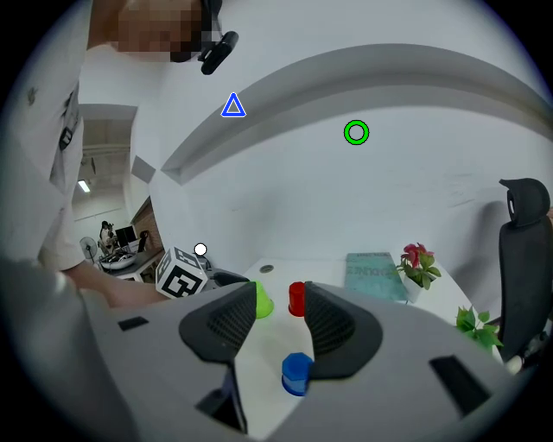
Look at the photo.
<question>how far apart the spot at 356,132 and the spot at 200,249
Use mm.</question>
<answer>1272mm</answer>
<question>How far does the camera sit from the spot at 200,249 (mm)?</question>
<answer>1007mm</answer>
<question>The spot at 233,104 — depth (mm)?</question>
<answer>402mm</answer>
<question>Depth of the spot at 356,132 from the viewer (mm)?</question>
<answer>372mm</answer>
